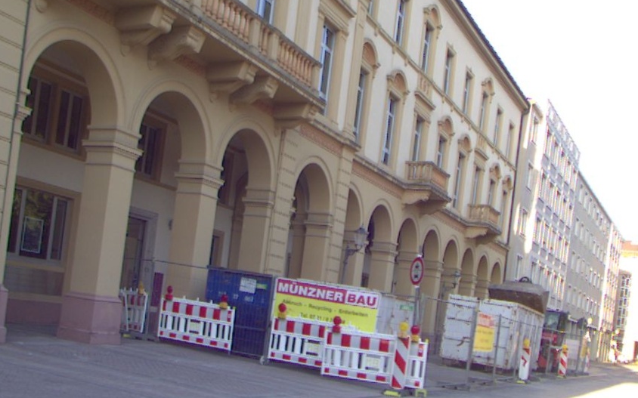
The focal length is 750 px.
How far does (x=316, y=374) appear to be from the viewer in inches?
610

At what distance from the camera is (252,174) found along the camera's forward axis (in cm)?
2207

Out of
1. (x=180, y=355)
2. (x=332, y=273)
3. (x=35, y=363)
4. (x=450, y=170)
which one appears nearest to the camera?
(x=35, y=363)

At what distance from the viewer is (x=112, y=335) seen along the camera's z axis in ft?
52.0

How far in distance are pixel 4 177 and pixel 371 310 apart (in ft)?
25.1

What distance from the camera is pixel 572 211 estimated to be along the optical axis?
215 feet

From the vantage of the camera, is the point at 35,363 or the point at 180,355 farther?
the point at 180,355

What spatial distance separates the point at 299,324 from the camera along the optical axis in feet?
53.4

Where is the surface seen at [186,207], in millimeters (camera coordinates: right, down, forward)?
(-3389, 211, 18954)

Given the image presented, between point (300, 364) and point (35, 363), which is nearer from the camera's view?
point (35, 363)

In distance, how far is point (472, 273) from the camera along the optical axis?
43051 millimetres

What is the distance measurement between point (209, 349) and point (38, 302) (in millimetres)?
5158

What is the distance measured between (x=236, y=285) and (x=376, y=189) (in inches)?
530

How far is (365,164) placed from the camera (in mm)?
28774

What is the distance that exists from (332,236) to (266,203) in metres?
4.20

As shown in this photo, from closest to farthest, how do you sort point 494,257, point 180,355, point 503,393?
1. point 180,355
2. point 503,393
3. point 494,257

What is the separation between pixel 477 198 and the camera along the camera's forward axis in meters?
43.0

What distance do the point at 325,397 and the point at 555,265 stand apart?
171ft

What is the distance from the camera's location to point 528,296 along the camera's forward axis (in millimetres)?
32346

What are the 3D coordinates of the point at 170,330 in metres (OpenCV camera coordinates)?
(-3.64, 3.08, 17.86)

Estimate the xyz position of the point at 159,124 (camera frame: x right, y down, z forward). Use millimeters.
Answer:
(-5004, -2187, 23627)

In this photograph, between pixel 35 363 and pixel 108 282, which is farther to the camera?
pixel 108 282

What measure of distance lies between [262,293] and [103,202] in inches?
160
